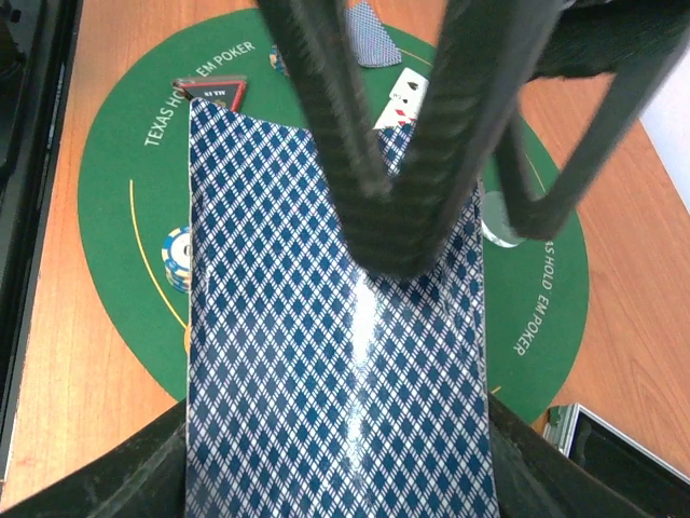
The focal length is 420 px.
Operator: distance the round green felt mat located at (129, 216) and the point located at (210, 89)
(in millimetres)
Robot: About 146mm
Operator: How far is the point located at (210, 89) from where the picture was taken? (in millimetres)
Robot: About 384mm
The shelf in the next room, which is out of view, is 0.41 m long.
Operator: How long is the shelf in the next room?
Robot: The shelf in the next room is 0.41 m long.
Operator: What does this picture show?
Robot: It shows a close-up of a blue-patterned card back among dark gripper parts, above a green poker mat with chips and cards on a wood-grain surface.
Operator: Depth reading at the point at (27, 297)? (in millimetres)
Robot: About 281mm
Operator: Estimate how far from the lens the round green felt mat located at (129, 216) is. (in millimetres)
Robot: About 316mm
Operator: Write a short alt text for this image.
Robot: A patterned playing card held up close over a green poker mat.
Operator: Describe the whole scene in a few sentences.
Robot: A large blue-and-white patterned playing card fills the middle of the view, with dark gripper parts around it. Behind it is a round green Texas Hold 'Em poker mat on a wood-grain surface, with poker chips, a few face-up cards and some face-down cards on it. An open box with a dark inside sits at the lower right.
